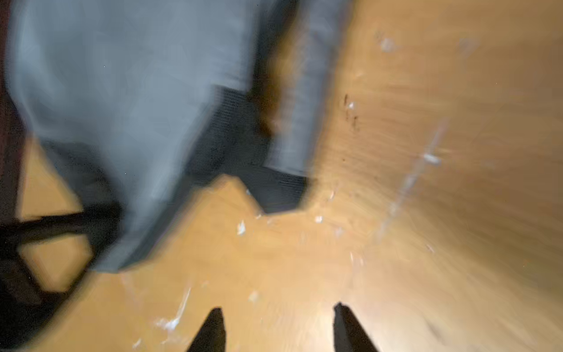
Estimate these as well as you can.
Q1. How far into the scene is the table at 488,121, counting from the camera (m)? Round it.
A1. Roughly 0.12m from the viewpoint.

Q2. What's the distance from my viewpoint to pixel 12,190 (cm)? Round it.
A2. 45cm or so.

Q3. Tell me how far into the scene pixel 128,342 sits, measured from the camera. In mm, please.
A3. Pixel 128,342 sits about 248mm away.

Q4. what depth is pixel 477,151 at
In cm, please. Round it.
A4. Its depth is about 12cm.

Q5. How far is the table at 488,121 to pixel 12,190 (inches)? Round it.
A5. I'd say 24in.

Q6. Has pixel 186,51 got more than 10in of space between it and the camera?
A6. no

